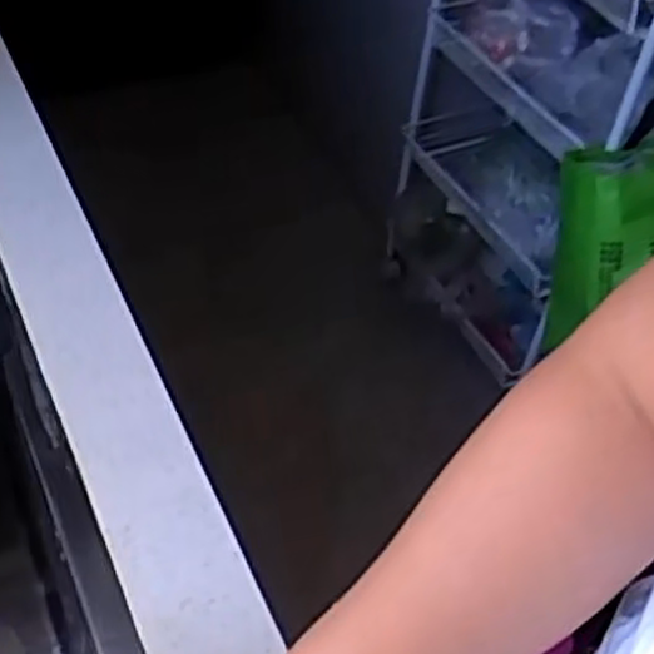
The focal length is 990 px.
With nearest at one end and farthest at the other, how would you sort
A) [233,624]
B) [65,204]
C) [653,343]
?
[653,343]
[233,624]
[65,204]

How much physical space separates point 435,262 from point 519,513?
4.274 ft

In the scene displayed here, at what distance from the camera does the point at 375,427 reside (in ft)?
5.824

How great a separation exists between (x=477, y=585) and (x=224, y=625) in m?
0.209

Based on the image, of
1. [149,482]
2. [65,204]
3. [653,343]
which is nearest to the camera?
[653,343]

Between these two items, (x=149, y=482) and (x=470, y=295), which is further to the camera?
(x=470, y=295)

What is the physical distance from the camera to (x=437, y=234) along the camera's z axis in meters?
1.678

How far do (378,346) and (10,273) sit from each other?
1.104m

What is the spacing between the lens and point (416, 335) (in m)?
1.786

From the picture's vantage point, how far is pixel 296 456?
1.754 metres

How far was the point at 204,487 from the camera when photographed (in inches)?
24.93

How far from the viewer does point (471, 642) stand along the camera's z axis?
1.333ft

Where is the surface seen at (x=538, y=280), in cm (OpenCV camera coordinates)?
(30.5, -6.8, 146.9)

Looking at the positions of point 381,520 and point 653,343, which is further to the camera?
point 381,520

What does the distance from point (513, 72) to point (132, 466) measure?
98.5 centimetres

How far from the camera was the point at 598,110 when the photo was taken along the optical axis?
1.335 m

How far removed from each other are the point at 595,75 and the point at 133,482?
0.922 meters

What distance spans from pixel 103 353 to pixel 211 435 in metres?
1.073

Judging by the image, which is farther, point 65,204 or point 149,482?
point 65,204

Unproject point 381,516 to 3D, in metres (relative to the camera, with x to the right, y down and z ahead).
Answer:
(0.093, 0.330, 1.736)

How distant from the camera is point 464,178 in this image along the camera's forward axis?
1505mm

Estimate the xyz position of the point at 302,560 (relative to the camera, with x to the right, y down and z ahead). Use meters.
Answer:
(-0.044, 0.405, 1.720)

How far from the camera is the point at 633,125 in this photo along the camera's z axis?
125.1 centimetres
